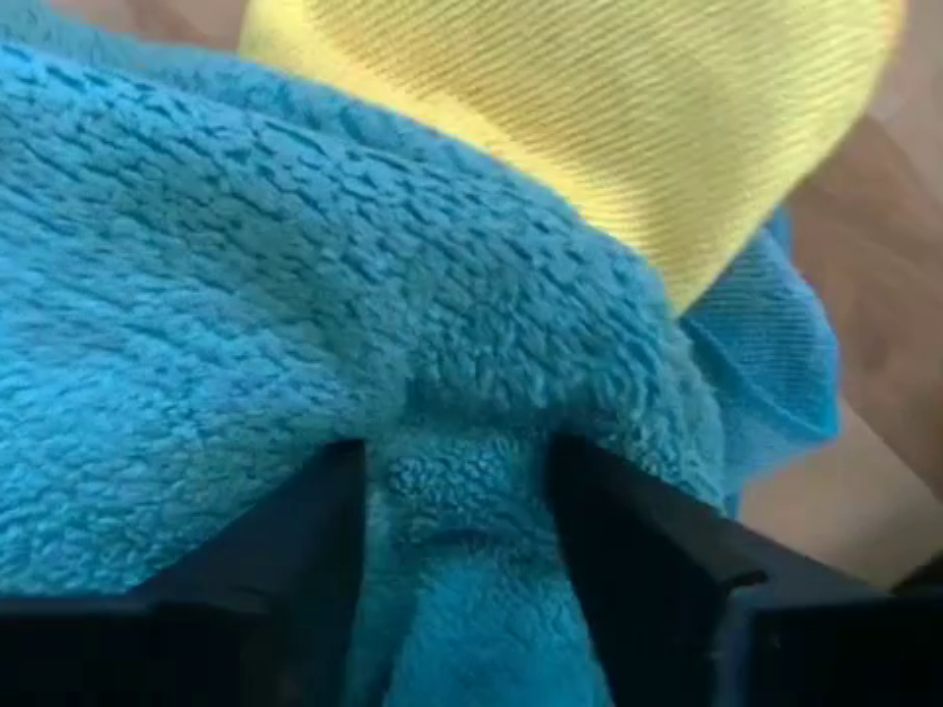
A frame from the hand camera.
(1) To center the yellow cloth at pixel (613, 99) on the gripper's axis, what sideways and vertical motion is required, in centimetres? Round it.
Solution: 3 cm to the right; 6 cm up
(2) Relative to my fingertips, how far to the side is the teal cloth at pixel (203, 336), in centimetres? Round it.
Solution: 4 cm to the left
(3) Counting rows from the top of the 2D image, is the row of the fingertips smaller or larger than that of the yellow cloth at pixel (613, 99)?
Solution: larger
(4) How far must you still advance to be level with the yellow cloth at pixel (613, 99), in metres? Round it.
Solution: 0.04 m
